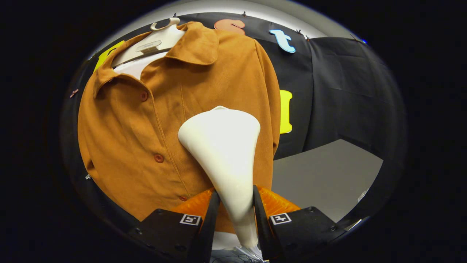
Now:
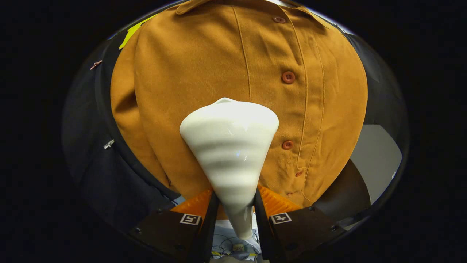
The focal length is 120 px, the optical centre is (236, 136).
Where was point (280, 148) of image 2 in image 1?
hidden
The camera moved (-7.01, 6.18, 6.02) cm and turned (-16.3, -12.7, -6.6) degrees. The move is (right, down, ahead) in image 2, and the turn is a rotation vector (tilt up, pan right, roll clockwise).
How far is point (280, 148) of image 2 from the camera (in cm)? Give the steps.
Match in image 1: hidden, so can't triangulate
Estimated depth ≈ 14.5 cm
